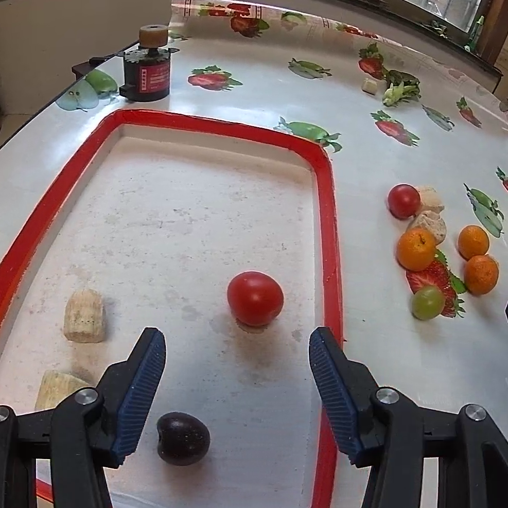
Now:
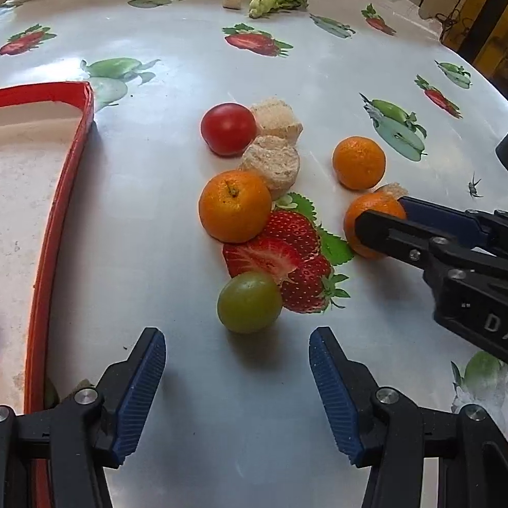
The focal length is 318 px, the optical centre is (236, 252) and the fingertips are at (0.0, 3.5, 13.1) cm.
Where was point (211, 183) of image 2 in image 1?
[407, 233]
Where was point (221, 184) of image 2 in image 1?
[415, 235]
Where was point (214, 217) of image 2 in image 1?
[408, 254]
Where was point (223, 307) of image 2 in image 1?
[413, 305]
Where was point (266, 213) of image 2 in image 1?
[433, 256]
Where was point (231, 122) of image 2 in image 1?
[408, 197]
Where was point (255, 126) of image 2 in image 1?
[420, 202]
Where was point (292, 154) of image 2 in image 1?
[442, 224]
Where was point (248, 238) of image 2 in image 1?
[420, 269]
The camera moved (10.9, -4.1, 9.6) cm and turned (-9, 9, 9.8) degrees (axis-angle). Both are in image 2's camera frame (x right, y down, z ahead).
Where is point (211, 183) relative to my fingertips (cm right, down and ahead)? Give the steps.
In image 1: (407, 233)
Lens distortion: too large to triangulate
Estimated depth ≈ 14.8 cm
Right of the camera = (x − centre x) × depth ÷ focal length = (211 − 236) × 14.8 ÷ 318 = -1.2 cm
Down from the camera = (y − centre y) × depth ÷ focal length = (183 − 252) × 14.8 ÷ 318 = -3.2 cm
From the fingertips = (right, down, depth) − fingertips = (-1.2, -3.2, 14.8) − (0.0, 3.5, 13.1) = (-1.2, -6.7, 1.7) cm
Between the fingers? no
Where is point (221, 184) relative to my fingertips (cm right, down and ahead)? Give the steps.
In image 1: (415, 235)
Lens distortion: too large to triangulate
Estimated depth ≈ 14.5 cm
Right of the camera = (x − centre x) × depth ÷ focal length = (221 − 236) × 14.5 ÷ 318 = -0.7 cm
Down from the camera = (y − centre y) × depth ÷ focal length = (184 − 252) × 14.5 ÷ 318 = -3.1 cm
From the fingertips = (right, down, depth) − fingertips = (-0.7, -3.1, 14.5) − (0.0, 3.5, 13.1) = (-0.7, -6.6, 1.4) cm
Between the fingers? no
